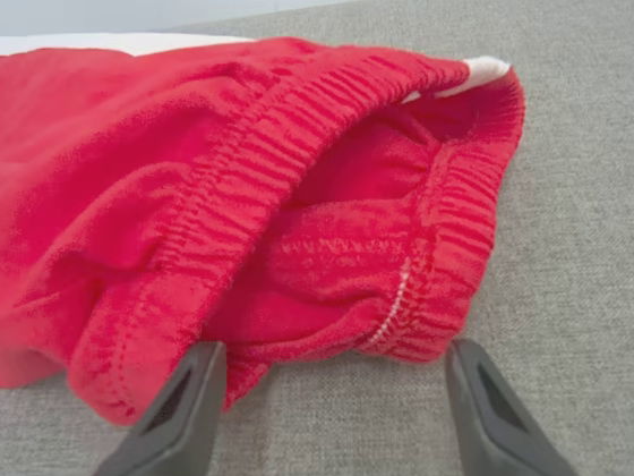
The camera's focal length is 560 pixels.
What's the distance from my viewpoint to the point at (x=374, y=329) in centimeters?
About 11.2 centimeters

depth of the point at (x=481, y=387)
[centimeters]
About 8.8 centimeters

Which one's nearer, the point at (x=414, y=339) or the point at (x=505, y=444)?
The point at (x=505, y=444)

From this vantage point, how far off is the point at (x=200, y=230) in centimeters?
About 10.9 centimeters

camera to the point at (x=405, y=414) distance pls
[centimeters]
About 11.7 centimeters

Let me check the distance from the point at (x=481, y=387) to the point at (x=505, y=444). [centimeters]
About 1.2 centimeters

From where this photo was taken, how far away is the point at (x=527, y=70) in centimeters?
About 21.0 centimeters

